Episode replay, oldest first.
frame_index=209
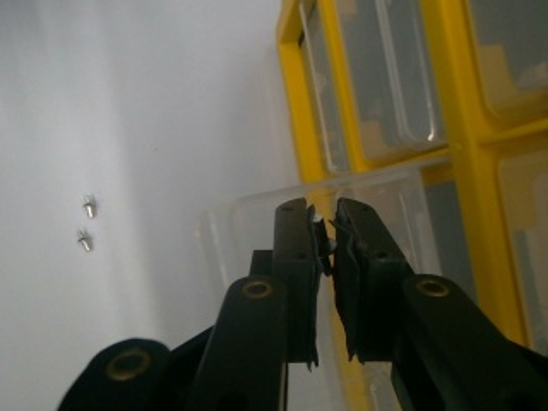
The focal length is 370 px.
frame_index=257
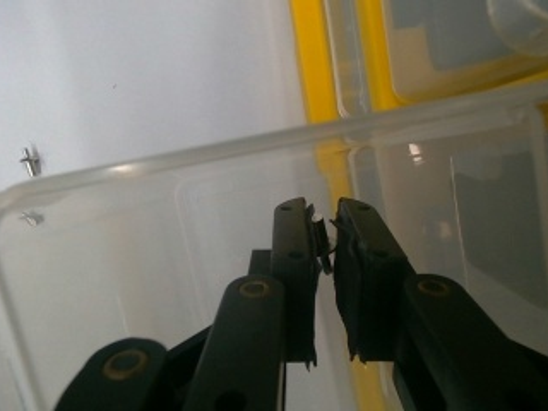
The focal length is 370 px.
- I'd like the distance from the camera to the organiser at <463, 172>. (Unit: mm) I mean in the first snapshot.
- 117 mm
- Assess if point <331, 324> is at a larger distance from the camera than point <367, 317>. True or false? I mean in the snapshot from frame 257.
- true
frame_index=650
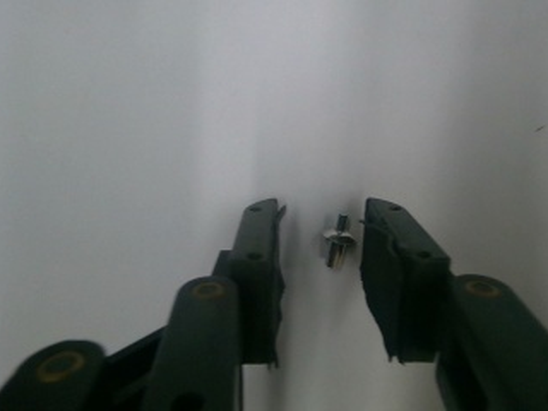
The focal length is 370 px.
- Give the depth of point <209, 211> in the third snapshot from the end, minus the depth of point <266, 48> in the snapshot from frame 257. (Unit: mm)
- 82 mm
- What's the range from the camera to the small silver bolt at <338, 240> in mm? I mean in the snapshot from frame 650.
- 109 mm
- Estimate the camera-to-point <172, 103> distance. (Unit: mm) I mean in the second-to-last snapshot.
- 233 mm
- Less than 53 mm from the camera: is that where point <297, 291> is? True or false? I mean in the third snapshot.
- false
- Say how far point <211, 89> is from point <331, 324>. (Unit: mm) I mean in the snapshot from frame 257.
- 173 mm
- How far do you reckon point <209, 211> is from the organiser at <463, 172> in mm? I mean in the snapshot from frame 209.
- 227 mm
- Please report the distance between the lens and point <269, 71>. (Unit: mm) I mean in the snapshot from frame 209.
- 321 mm
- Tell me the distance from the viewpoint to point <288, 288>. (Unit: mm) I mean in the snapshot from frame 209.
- 76 mm
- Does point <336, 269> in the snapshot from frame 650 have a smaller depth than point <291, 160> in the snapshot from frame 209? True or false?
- true
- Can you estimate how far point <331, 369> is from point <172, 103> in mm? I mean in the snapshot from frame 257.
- 206 mm
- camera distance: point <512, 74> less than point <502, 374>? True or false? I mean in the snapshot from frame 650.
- false
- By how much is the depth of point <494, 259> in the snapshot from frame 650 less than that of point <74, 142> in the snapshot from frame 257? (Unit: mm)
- 121 mm
